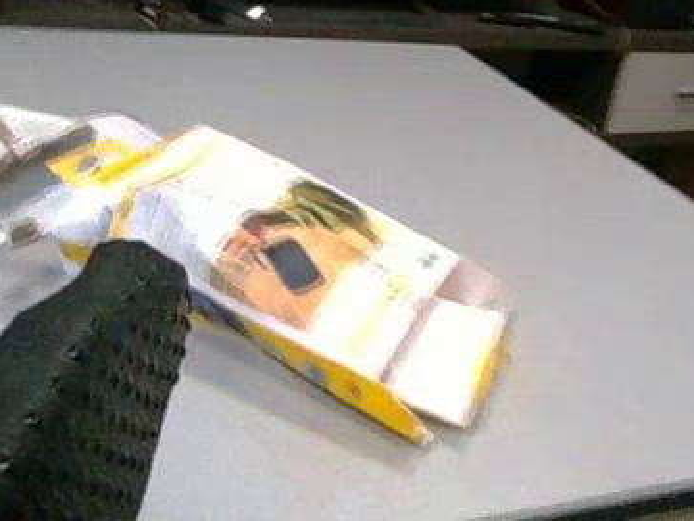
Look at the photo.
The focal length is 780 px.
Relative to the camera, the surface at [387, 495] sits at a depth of 11 inches.
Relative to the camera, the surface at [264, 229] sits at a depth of 13 inches.
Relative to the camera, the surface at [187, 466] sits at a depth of 11 inches.
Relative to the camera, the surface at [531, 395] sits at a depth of 13 inches.
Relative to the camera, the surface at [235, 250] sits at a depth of 13 inches.
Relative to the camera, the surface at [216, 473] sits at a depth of 11 inches.
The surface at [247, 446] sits 12 inches from the camera.
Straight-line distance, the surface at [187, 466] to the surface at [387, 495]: 3 inches.
